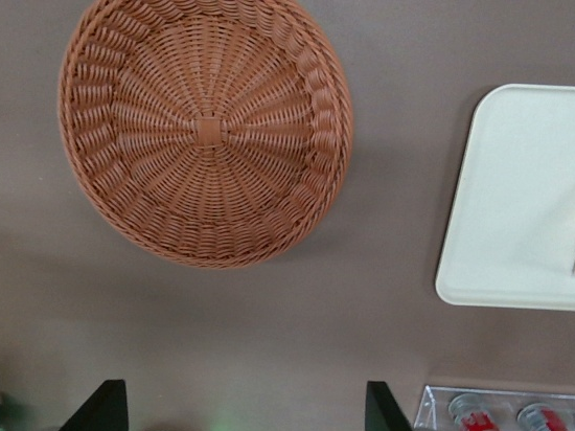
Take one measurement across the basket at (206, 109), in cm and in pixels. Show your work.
Physical size ≈ 29.0 cm
Edges: (62, 134), (351, 134)
Apparent size = 351 - 62 = 289 px
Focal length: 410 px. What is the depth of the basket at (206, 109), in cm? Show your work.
Distance = focal length × physical size / apparent size = 410 × 29.0 / 289 = 41.1 cm
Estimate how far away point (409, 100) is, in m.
0.43
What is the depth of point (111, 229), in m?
0.51
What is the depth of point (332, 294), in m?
0.54
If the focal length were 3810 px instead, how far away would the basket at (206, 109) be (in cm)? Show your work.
Distance = focal length × physical size / apparent size = 3810 × 29.0 / 289 = 382.3 cm
